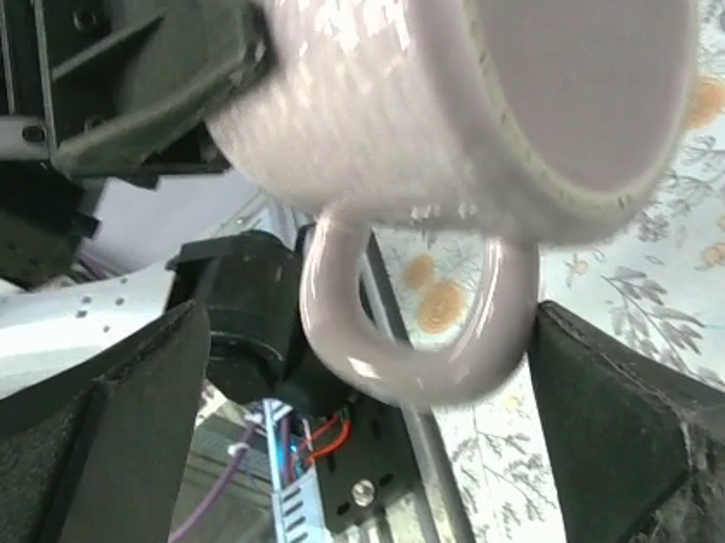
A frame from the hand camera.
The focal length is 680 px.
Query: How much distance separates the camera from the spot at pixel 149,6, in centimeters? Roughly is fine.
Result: 16 centimeters
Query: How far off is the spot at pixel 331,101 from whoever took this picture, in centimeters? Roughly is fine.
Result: 12 centimeters
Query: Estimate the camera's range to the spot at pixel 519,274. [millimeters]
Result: 133 millimeters
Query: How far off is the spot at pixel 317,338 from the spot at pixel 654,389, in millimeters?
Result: 88 millimeters
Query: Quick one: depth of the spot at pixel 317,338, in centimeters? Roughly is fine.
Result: 17 centimeters
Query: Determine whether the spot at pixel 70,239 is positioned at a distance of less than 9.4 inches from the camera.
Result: no
